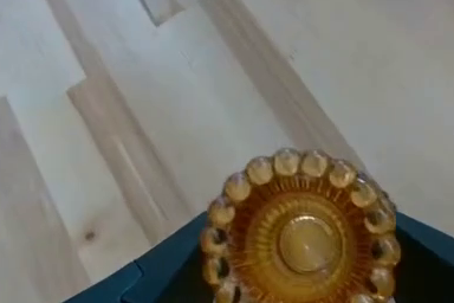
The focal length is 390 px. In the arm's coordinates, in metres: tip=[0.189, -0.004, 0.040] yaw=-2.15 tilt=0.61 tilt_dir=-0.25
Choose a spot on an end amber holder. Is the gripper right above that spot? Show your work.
End amber holder: at (300, 245)
Where the gripper would land: (307, 230)
Error right in the image: about 0.001 m
Error up in the image: about -0.004 m
Image right, in the arm's axes = (cos(yaw), sin(yaw)) = (cos(-2.15), sin(-2.15)) = (-0.547, -0.837)
Image up, in the arm's axes = (-sin(yaw), cos(yaw)) = (0.837, -0.547)
Move = error right * image right + error up * image up = 0.001 * (-0.547, -0.837) + (-0.004) * (0.837, -0.547) = (-0.004, 0.001) m
Target = tip + move = (0.189, -0.004) + (-0.004, 0.001) = (0.185, -0.003) m
Distance to move = sqrt((-0.004)^2 + 0.001^2) = 0.004 m
Lined up (within 0.02 m)? 0.004 < 0.02, so yes
